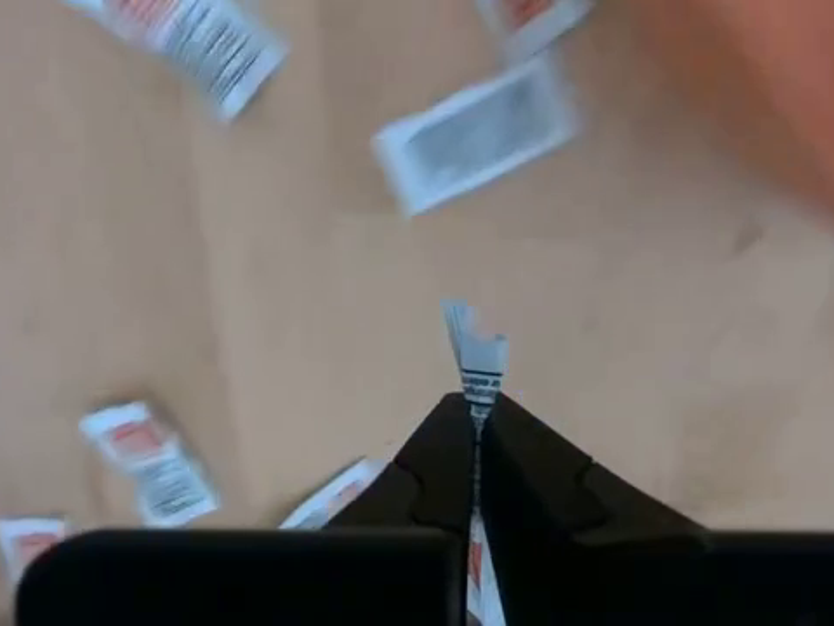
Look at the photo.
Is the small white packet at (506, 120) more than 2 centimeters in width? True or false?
true
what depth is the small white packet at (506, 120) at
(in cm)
It's 18.9 centimeters away.
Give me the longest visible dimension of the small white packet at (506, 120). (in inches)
around 2.6 inches
